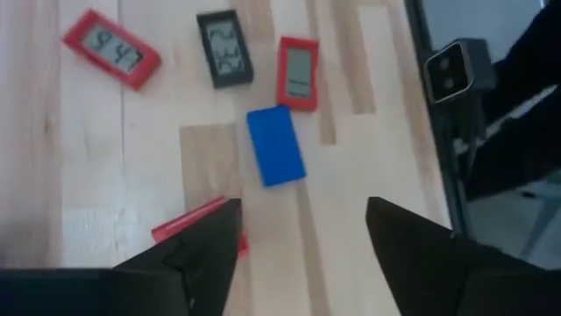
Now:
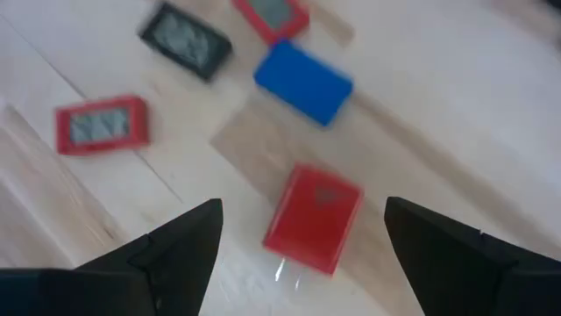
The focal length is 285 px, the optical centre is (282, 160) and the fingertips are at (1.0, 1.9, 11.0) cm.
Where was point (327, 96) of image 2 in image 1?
[283, 170]
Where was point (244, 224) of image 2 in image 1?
[154, 205]
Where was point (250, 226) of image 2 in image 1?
[155, 209]
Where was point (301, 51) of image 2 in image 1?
[293, 125]
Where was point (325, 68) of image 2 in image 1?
[298, 150]
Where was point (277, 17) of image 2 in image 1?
[296, 90]
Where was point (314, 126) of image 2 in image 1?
[260, 180]
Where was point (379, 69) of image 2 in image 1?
[329, 180]
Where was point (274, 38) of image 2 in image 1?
[283, 101]
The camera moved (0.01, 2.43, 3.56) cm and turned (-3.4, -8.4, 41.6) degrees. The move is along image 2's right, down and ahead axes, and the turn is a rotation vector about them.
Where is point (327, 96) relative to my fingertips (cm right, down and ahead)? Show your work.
Same point in image 1: (283, 170)
Lens distortion: small
Without the rotation = (283, 170) rotated by (3.4, 8.4, -41.6) degrees = (322, 137)
Disparity in y = 137 − 96 = 41 px
Pixels from centre = 137 − 160 = -23 px
Depth = (focal length × move down − pixels from centre × move ahead) / disparity = (285 × 2.43 − (-23) × 3.56) / 41 = (692.55 − (-81.88)) / 41 = 774.43 / 41 = 18.9 cm
Right of the camera = (x − centre x) × depth / focal length = (327 − 282) × 18.9 / 285 = 3.0 cm
Down from the camera = (y − centre y) × depth / focal length = (96 − 160) × 18.9 / 285 = -4.2 cm
From the fingertips = (right, down, depth) − fingertips = (3.0, -4.2, 18.9) − (1.0, 1.9, 11.0) = (2.0, -6.1, 7.9) cm
Would closing now pinch that exact spot? no
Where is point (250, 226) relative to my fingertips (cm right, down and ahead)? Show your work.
Same point in image 1: (155, 209)
Lens distortion: small
Without the rotation = (155, 209) rotated by (3.4, 8.4, -41.6) degrees = (255, 245)
Disparity in y = 245 − 226 = 19 px
Pixels from centre = 245 − 160 = 85 px
Depth = (focal length × move down − pixels from centre × move ahead) / disparity = (285 × 2.43 − 85 × 3.56) / 19 = (692.55 − 302.6) / 19 = 389.95 / 19 = 20.5 cm
Right of the camera = (x − centre x) × depth / focal length = (250 − 282) × 20.5 / 285 = -2.3 cm
Down from the camera = (y − centre y) × depth / focal length = (226 − 160) × 20.5 / 285 = 4.7 cm
From the fingertips = (right, down, depth) − fingertips = (-2.3, 4.7, 20.5) − (1.0, 1.9, 11.0) = (-3.3, 2.8, 9.5) cm
Would closing now pinch that exact spot? no
